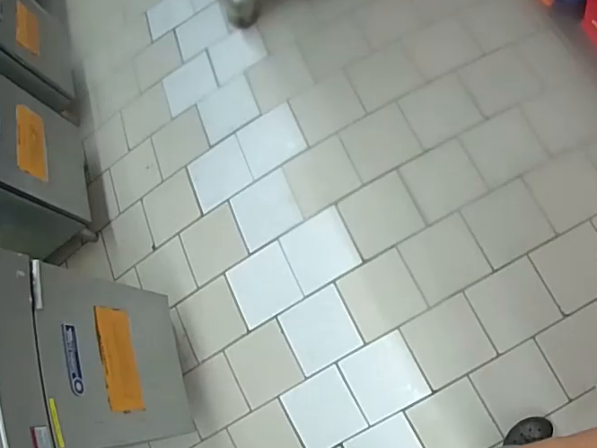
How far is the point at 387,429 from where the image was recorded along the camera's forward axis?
4.400 ft

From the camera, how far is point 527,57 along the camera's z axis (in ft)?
4.525

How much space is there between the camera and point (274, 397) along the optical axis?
57.90 inches

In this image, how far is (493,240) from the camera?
1373 millimetres

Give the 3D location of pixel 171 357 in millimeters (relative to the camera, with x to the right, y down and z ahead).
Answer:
(-362, 338, 1449)

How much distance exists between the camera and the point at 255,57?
67.51 inches

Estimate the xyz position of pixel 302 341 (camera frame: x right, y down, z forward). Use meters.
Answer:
(0.005, 0.313, 1.487)

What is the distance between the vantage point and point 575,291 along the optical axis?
1.257 m

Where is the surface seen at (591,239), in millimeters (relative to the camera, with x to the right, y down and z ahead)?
(741, 32, 1264)

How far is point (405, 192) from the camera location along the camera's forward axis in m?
1.480

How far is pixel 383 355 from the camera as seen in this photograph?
139.9cm

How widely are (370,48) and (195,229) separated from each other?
0.735m

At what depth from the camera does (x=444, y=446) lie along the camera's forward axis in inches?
51.15
